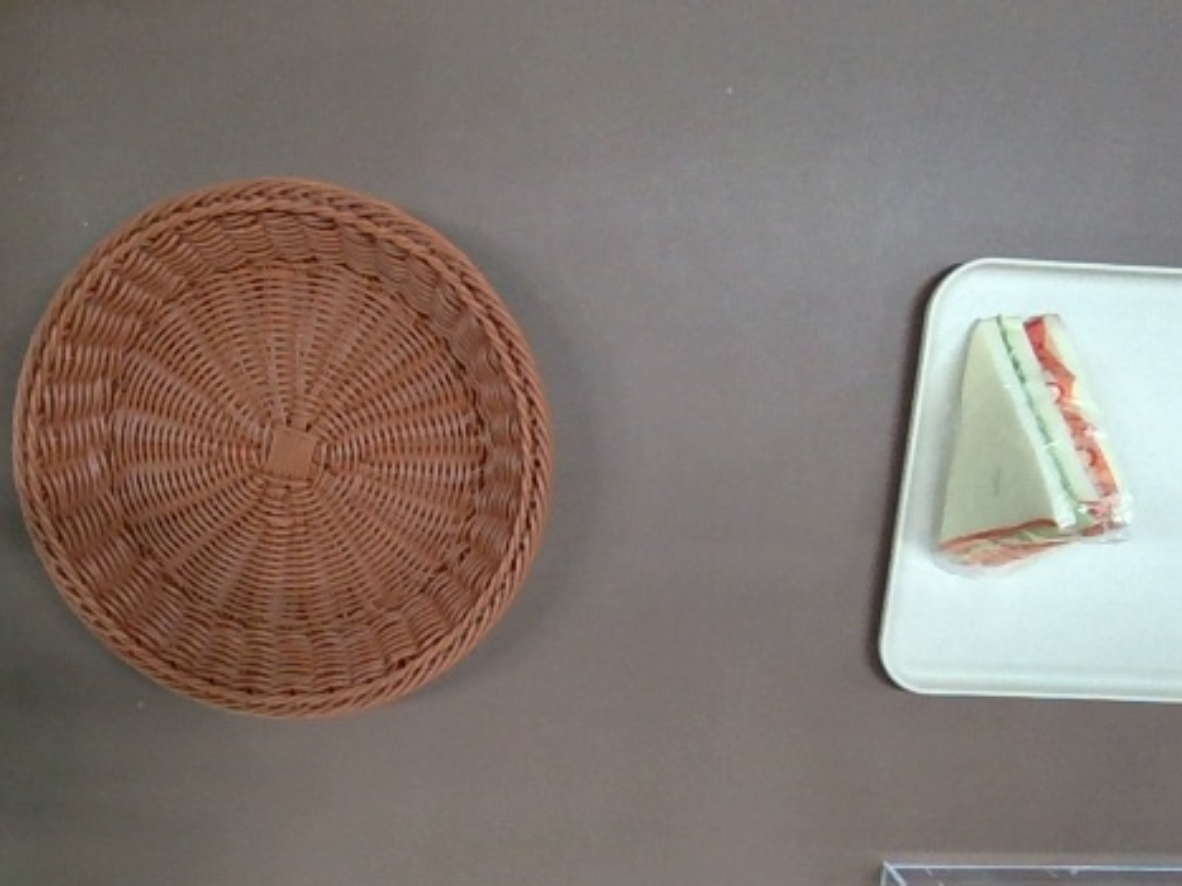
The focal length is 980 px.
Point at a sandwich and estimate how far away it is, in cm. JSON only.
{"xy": [1036, 484], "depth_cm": 51.5}
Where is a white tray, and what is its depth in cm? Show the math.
Pixel: (1170, 616)
Opposite edges: (1082, 698), (1096, 265)
Span in pixels = √((1096 − 1082)² + (698 − 265)²) = 433 px
Actual span ≈ 27.1 cm
Depth = focal length × actual span / span in pixels = 980 × 27.1 / 433 = 61.3 cm
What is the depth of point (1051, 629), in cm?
62.3
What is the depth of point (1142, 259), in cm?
57.5
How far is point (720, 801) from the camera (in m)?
0.646
